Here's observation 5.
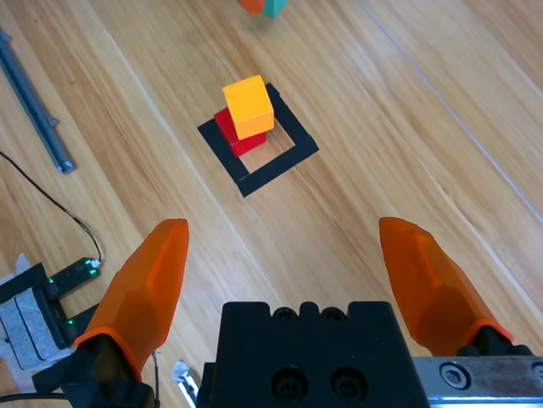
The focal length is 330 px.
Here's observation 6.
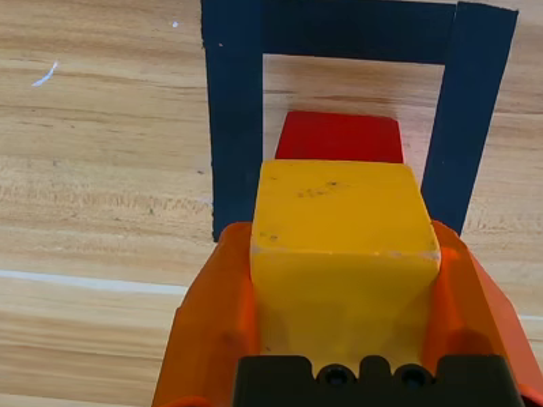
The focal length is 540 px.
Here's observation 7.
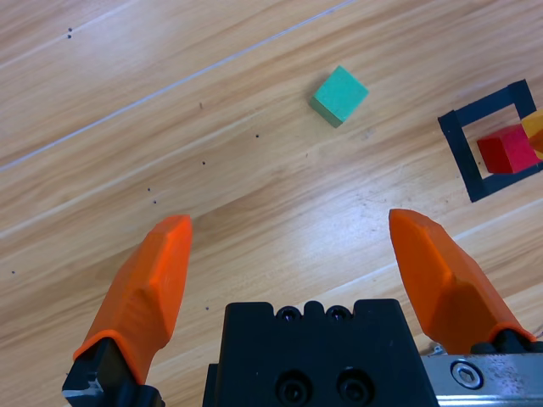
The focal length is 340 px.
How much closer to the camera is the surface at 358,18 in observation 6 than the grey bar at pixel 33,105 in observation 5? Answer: 8.3 inches
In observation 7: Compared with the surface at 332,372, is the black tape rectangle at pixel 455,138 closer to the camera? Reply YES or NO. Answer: NO
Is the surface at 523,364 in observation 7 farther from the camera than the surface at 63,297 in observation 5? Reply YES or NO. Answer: NO
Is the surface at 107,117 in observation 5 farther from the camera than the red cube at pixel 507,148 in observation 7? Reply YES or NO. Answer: YES
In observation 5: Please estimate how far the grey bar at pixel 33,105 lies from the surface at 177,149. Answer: around 7.0 inches
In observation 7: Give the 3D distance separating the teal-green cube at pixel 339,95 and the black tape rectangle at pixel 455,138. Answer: around 5.8 inches
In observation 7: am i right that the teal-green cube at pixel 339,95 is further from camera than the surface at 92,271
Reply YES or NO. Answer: NO
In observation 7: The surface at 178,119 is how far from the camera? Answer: around 14.6 inches
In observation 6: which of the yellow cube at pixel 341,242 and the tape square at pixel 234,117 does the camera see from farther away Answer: the tape square
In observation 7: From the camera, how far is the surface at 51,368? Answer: around 15.5 inches
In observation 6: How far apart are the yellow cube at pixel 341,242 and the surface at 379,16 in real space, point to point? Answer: around 3.6 inches
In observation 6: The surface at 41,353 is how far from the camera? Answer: around 11.2 inches
